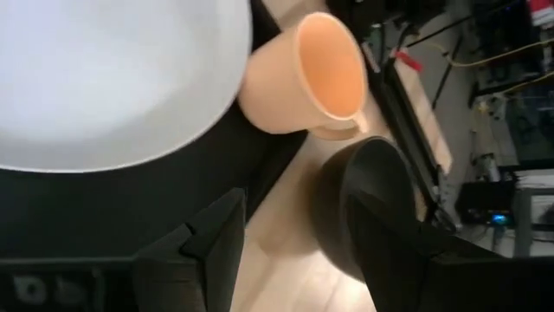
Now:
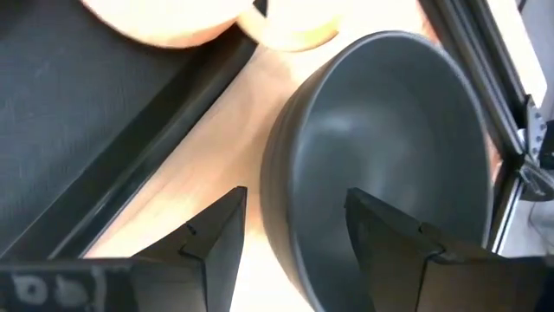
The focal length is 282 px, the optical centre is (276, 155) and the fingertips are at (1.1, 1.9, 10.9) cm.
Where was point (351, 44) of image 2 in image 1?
[360, 142]
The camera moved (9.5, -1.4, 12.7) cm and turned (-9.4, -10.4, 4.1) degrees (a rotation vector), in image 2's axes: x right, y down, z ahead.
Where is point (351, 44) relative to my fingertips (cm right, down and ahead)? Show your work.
Same point in image 1: (360, 142)
Lens distortion: small
With the camera's turn undone = (360, 142) rotated by (9.4, 10.4, -4.1) degrees = (420, 83)
Disparity in x = 420 - 351 = 69 px
Pixels from centre = 420 - 276 = 144 px
Depth = (focal length * move right - pixels from centre * move ahead) / disparity = (282 * 9.5 - 144 * 12.7) / 69 = (2679 - 1828.8) / 69 = 850.2 / 69 = 12.3 cm
Right of the camera = (x - centre x) * depth / focal length = (351 - 276) * 12.3 / 282 = 3.3 cm
Down from the camera = (y - centre y) * depth / focal length = (44 - 155) * 12.3 / 282 = -4.8 cm
Offset = (right, down, depth) - fingertips = (3.3, -4.8, 12.3) - (1.1, 1.9, 10.9) = (2.2, -6.7, 1.4) cm
Between the fingers? no
